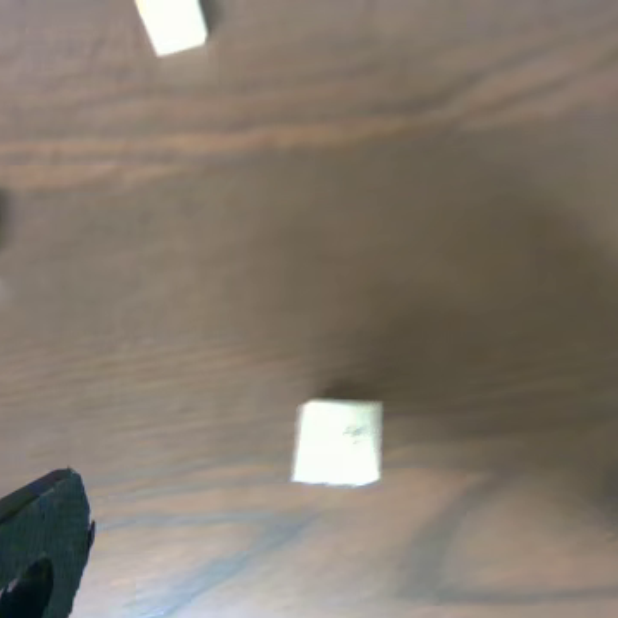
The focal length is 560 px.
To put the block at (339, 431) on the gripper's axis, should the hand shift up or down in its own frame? down
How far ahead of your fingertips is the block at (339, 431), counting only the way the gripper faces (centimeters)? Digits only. 10.7
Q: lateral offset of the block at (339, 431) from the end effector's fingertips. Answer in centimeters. left by 0.5
